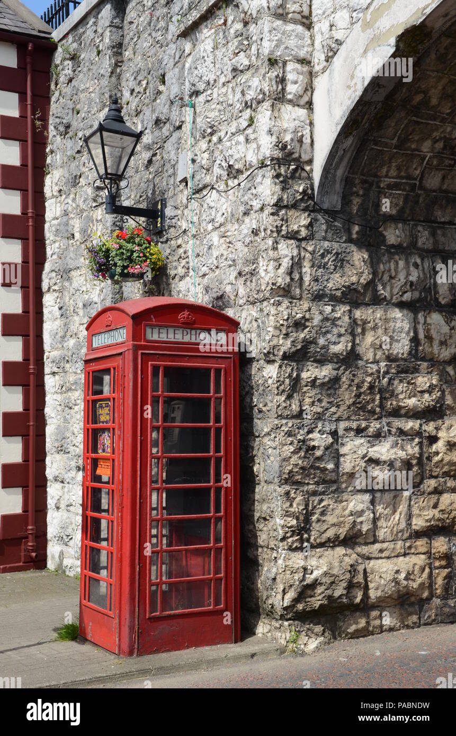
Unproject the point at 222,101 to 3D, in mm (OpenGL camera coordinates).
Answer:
(-46, 2107, -6242)

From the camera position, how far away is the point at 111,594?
17.3 feet

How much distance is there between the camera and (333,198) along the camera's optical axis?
570cm

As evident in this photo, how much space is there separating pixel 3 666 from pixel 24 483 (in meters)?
4.24

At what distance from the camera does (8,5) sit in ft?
33.2

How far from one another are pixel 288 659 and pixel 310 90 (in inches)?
157

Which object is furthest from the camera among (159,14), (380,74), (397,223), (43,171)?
(43,171)

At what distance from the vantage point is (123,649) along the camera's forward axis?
202 inches

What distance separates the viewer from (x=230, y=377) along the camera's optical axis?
550cm

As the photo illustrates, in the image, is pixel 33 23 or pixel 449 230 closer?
pixel 449 230

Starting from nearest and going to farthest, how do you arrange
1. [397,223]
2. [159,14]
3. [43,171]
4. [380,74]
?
[380,74], [397,223], [159,14], [43,171]

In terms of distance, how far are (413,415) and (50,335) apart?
4.95 meters

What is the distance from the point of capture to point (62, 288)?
919 cm

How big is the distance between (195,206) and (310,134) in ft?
4.26

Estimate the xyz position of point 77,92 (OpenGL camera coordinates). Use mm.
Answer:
(-1745, 3187, -9117)

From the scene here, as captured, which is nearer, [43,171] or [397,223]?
[397,223]

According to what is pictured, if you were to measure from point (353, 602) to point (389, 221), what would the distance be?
9.22ft

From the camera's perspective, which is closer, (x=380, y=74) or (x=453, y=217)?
(x=380, y=74)

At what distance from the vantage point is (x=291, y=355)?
5520 millimetres

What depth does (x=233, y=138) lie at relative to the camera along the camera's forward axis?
238 inches

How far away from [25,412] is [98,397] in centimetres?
394

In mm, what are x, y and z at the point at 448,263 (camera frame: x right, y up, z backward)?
(1744, 826, -6227)
